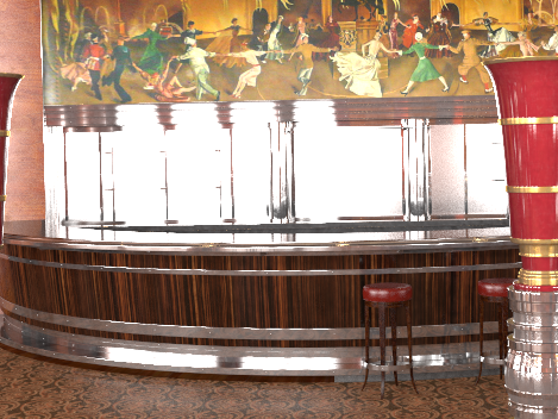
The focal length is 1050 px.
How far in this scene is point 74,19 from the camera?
36.0 ft

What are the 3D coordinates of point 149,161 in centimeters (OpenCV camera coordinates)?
(-136, -51, 1120)

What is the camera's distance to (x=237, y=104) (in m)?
10.8

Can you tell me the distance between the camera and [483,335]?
8043 mm

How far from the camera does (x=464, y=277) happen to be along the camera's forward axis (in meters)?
7.94

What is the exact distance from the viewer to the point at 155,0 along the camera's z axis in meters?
10.9

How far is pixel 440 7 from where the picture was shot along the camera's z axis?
34.7 ft

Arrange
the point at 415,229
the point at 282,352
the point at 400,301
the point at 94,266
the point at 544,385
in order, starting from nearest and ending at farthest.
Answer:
the point at 544,385 → the point at 400,301 → the point at 282,352 → the point at 94,266 → the point at 415,229

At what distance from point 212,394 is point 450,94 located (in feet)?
14.7

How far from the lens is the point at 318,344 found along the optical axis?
8.01 meters

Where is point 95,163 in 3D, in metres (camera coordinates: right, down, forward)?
(-1.93, -0.49, 11.27)

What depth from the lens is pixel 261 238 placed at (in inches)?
320

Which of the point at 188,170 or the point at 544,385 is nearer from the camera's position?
the point at 544,385

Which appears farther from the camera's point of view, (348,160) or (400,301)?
(348,160)

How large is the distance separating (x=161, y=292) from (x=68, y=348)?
1.21 m

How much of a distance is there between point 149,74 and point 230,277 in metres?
3.58

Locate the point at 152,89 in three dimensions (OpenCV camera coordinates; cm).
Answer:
(-130, -124, 1095)

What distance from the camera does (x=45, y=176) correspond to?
11.1 meters

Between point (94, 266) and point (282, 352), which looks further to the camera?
point (94, 266)

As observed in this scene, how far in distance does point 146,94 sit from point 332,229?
93.6 inches

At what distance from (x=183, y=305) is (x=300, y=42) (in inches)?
143

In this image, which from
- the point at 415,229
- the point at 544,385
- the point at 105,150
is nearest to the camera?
the point at 544,385

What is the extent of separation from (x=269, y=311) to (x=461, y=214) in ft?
11.6
